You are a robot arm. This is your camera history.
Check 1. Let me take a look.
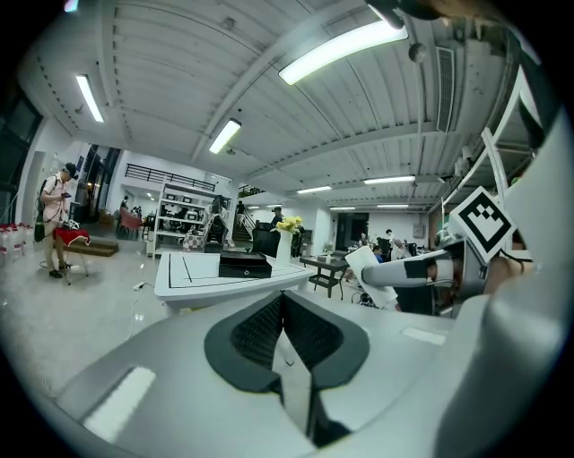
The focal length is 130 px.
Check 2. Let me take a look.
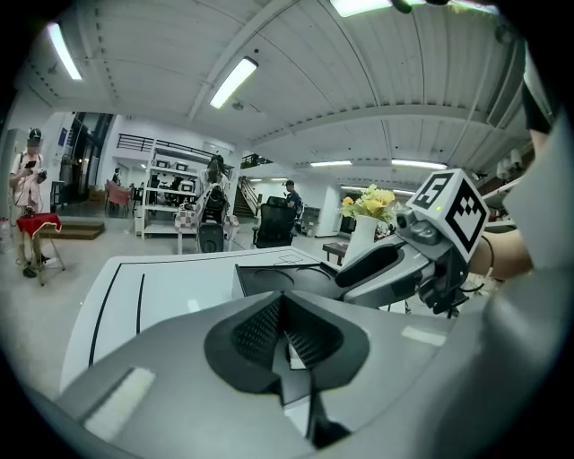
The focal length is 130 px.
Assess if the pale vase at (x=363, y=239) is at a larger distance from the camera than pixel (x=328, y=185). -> No
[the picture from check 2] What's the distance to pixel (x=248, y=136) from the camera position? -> 3.49m
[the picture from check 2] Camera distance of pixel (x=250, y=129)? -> 3.07m
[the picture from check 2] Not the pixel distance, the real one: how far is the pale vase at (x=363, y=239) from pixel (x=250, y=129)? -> 3.91m
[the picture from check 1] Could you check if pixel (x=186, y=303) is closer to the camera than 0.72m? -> Yes
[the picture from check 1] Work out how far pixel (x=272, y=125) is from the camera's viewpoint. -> 2.15m
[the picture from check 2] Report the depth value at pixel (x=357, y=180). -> 4.91m
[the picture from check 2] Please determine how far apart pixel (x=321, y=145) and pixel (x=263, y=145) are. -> 1.78m
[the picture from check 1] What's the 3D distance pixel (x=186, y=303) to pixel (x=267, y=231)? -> 2.42m
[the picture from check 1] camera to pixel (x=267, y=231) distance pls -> 2.76m
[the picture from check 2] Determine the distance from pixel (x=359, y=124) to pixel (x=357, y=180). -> 3.24m
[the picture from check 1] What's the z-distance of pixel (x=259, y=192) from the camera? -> 5.32m
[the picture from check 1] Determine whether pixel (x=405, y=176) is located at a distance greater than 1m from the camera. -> Yes
